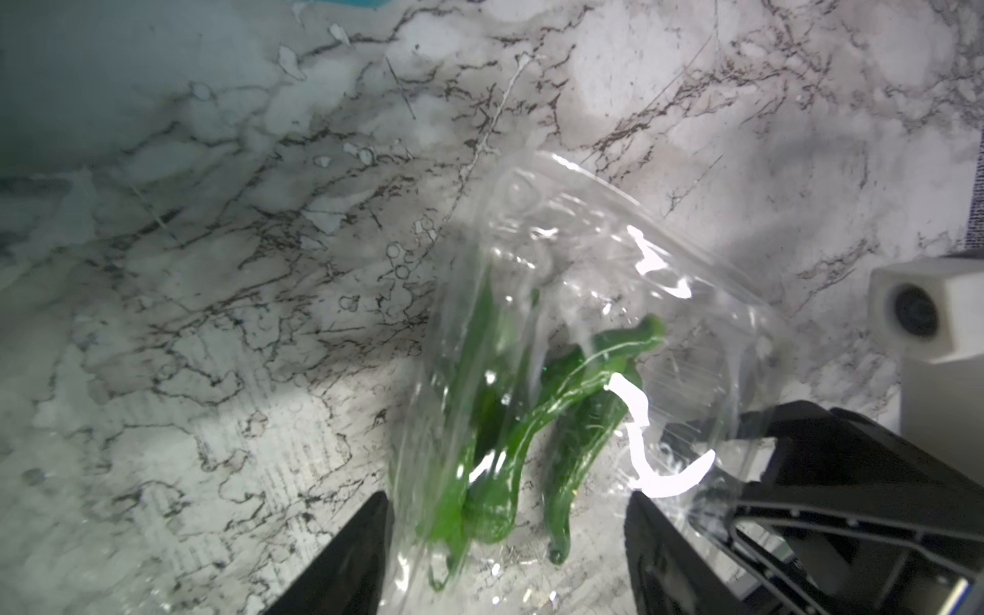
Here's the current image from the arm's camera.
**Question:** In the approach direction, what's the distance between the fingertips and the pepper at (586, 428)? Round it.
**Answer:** Approx. 2in.

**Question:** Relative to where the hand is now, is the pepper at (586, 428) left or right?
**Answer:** Should be right.

